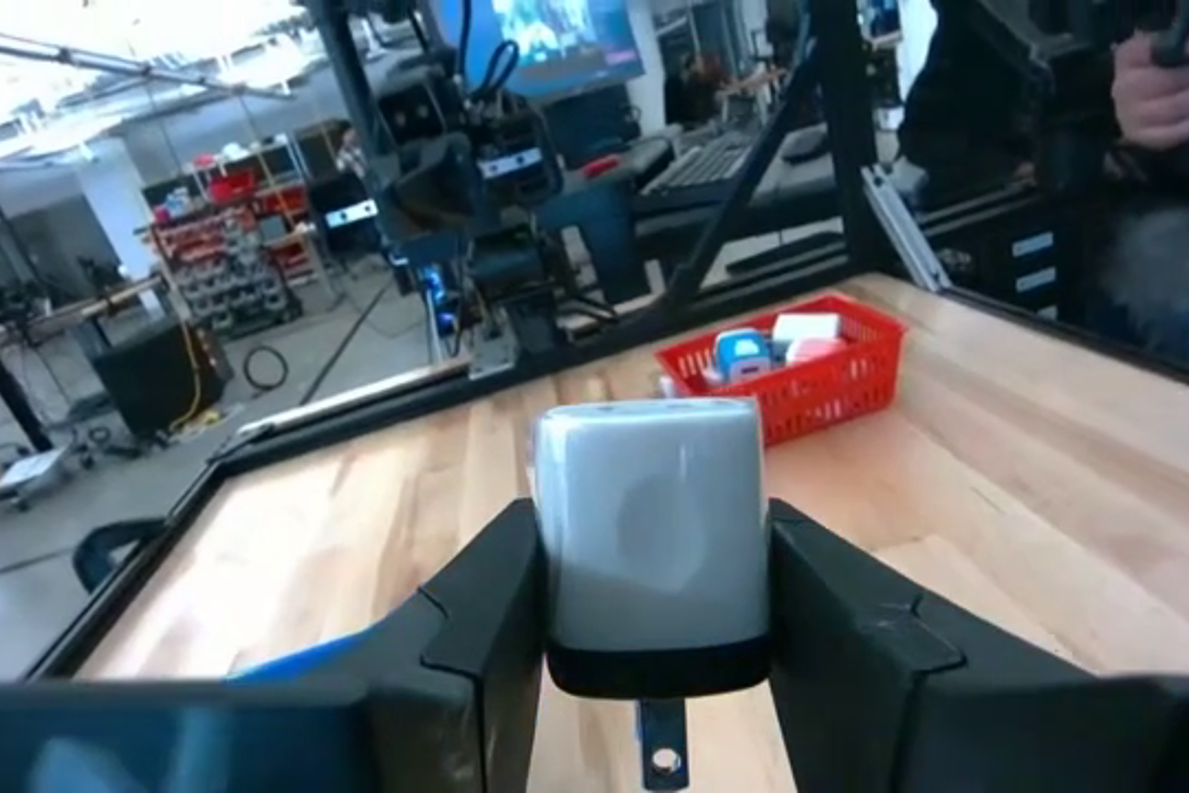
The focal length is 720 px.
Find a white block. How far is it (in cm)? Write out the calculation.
Pixel: (650, 545)
Endpoints: (643, 402), (664, 696)
Apparent span = √((664 - 643)² + (696 - 402)²) = 295 px
Physical span ≈ 3.7 cm
Depth = focal length · physical span / apparent span = 720 · 3.7 / 295 = 9.0 cm
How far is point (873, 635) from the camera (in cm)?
6.7
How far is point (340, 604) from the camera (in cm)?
46.7
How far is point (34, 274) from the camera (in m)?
4.24
